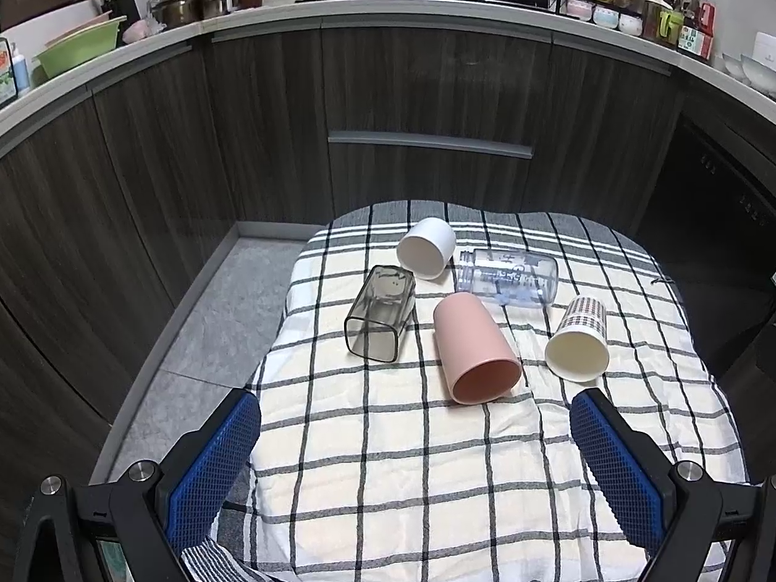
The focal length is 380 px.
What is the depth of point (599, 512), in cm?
28.5
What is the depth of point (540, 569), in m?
0.25
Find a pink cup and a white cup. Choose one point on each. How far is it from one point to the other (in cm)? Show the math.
Pink cup: pixel (458, 326), depth ≈ 37.9 cm
White cup: pixel (424, 251), depth ≈ 48.5 cm
Offset across the image ≈ 9.0 cm
Depth offset = 48.5 - 37.9 = 10.6 cm
Total distance = sqrt(offset across the image^2 + depth offset^2) = sqrt(9.0^2 + 10.6^2) = 13.9 cm
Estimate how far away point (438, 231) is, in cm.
49.2
